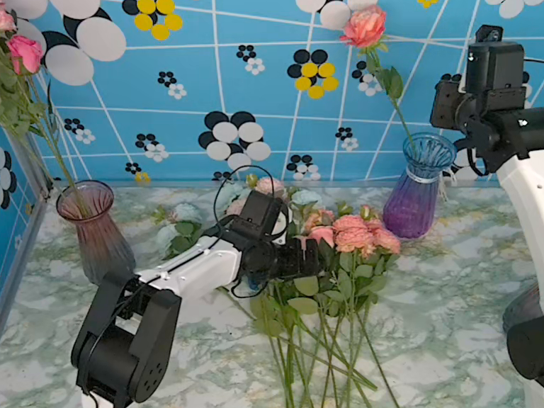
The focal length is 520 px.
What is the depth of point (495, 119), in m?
0.612
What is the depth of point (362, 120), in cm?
113.2
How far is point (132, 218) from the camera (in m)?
1.167
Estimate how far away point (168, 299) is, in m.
0.565
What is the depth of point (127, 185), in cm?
125.0
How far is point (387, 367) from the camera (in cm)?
94.2
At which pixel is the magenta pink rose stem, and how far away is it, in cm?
(25, 52), 79.8 cm
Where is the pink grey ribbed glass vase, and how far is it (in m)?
(108, 261), 0.992 m
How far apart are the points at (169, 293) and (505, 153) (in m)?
0.415
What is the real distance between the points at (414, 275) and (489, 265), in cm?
16.4
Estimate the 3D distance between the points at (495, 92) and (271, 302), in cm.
54.3
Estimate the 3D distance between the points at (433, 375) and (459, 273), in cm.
24.5
